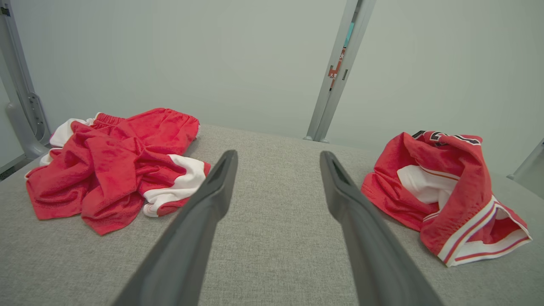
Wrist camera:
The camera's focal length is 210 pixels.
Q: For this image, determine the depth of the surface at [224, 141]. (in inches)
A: roughly 15.0 inches
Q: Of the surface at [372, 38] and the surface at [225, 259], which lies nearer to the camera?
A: the surface at [225, 259]
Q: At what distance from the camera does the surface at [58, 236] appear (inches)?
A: roughly 7.3 inches
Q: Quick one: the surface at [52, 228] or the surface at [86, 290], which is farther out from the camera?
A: the surface at [52, 228]
